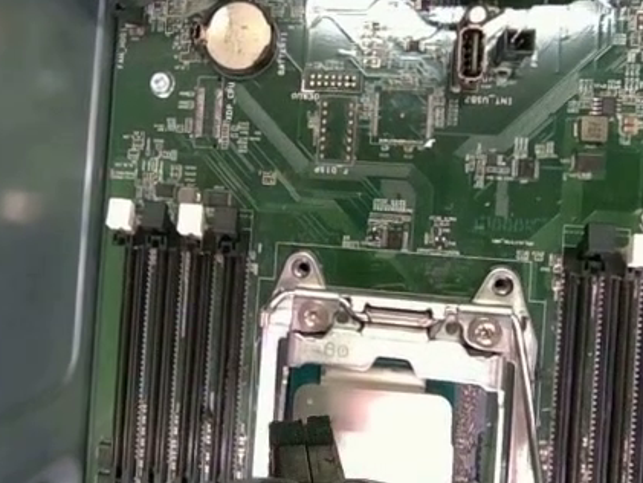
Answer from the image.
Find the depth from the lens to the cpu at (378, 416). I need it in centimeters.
16.6
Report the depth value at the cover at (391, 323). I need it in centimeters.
17.0
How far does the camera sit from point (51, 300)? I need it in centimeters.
16.1
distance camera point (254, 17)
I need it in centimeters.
17.0
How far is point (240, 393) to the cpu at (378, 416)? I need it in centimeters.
4.1
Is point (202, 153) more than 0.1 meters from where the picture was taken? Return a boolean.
true
